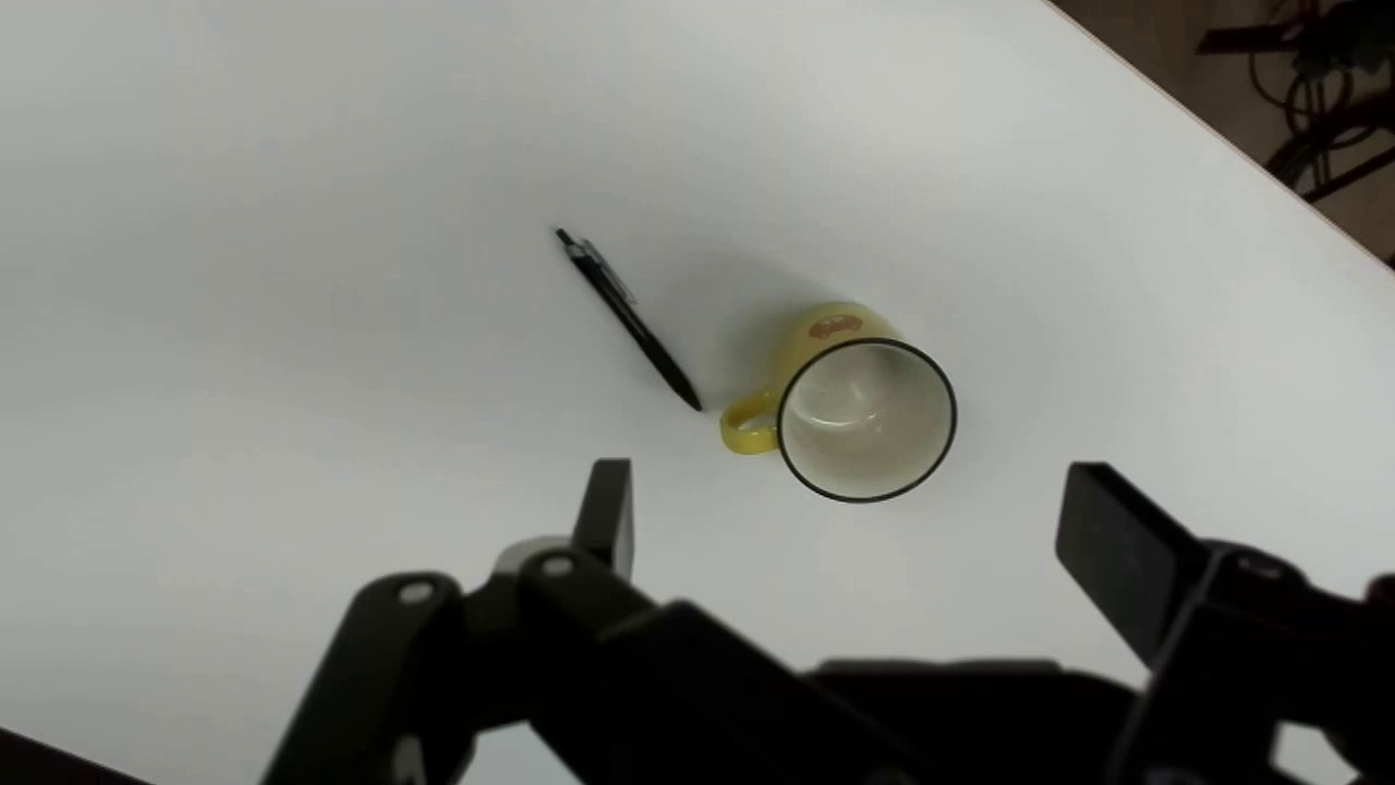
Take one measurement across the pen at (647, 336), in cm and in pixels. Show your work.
True size ≈ 14.1 cm
Edge pixels: (563, 228), (703, 409)
Size in the image = √((703 - 563)² + (409 - 228)²) = 229 px
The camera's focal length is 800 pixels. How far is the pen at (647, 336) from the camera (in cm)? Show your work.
Depth = focal length · true size / size in the image = 800 · 14.1 / 229 = 49.3 cm
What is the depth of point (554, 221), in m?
0.47
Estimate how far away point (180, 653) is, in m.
0.59
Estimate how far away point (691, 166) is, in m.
0.46
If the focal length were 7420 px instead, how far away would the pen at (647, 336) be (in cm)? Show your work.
Depth = focal length · true size / size in the image = 7420 · 14.1 / 229 = 456.9 cm
